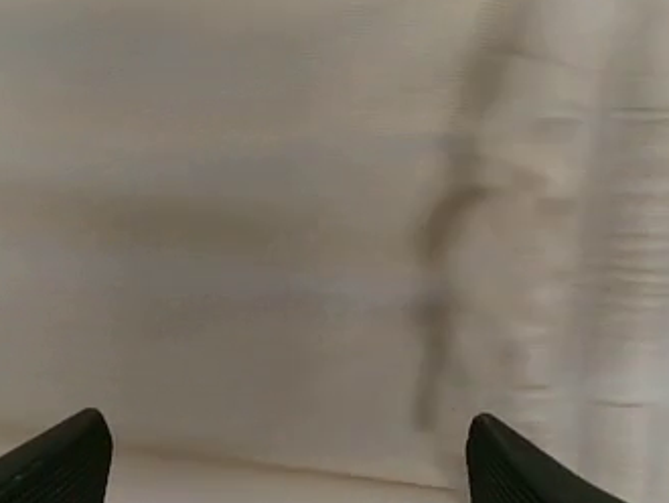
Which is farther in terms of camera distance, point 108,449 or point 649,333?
point 649,333

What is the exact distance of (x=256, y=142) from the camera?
0.206 metres

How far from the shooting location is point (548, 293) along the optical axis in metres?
0.232

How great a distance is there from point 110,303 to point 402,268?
82 millimetres

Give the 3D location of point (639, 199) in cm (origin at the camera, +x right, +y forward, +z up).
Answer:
(8.4, 22.2, 1.4)

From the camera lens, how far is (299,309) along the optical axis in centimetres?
22.8

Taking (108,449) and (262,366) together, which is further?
(262,366)

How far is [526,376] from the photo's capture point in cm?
24.6

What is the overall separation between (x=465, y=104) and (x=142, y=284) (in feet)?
0.323

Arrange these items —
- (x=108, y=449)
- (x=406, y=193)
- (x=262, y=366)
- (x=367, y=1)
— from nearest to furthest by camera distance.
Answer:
(x=108, y=449), (x=367, y=1), (x=406, y=193), (x=262, y=366)

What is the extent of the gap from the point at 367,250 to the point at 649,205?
79 millimetres

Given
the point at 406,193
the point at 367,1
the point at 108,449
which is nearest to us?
the point at 108,449

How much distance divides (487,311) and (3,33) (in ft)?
0.480

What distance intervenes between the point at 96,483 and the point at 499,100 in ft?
0.440

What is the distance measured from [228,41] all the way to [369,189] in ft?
0.171

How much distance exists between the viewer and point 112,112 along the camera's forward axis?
0.199 meters

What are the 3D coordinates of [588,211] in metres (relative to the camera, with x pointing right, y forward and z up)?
(0.070, 0.222, 0.010)

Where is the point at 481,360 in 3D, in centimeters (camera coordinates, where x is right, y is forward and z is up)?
(4.5, 24.1, -3.3)

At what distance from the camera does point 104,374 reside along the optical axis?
0.759ft

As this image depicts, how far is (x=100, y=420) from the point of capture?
14.2 cm

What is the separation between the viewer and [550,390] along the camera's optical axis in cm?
25.0

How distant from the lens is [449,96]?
0.670ft

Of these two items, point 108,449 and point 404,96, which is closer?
point 108,449
